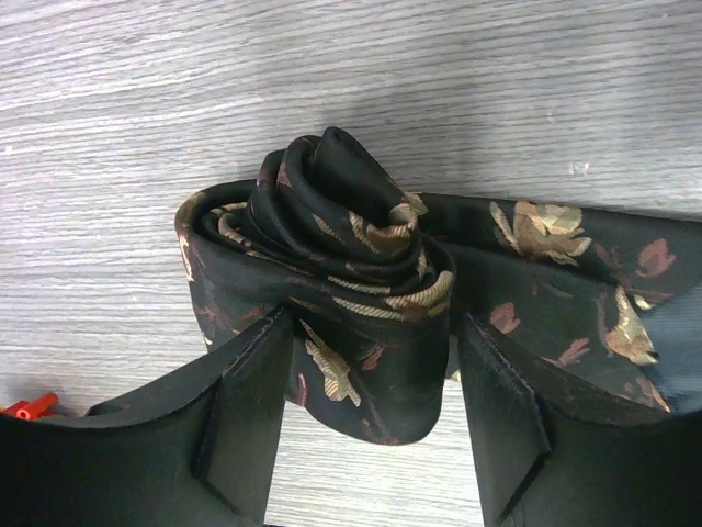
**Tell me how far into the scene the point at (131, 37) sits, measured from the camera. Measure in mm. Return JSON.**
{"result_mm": 157}

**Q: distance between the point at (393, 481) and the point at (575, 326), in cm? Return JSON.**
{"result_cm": 12.8}

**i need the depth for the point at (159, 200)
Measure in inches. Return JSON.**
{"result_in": 7.2}

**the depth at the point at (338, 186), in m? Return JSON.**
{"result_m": 0.122}

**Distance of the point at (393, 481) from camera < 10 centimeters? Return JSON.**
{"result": false}

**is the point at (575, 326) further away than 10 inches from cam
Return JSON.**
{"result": false}

